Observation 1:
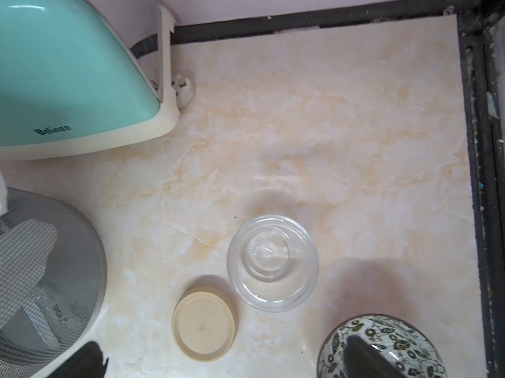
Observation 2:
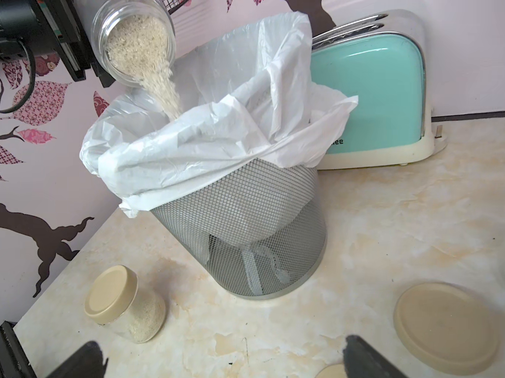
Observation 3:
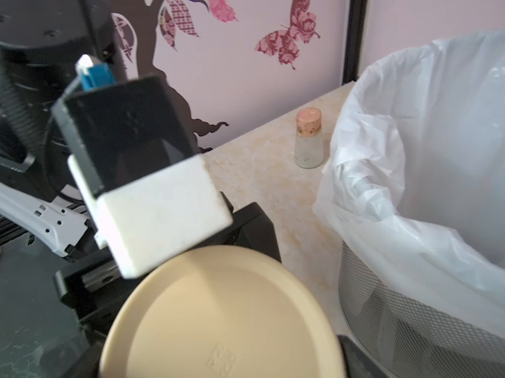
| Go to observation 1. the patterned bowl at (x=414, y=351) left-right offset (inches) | right: 8 |
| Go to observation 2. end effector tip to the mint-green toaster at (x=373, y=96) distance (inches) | 16 |
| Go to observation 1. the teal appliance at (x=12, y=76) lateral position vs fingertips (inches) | left: 7 |
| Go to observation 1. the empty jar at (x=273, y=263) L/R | right |
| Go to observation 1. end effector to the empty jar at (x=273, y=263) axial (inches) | 8 |
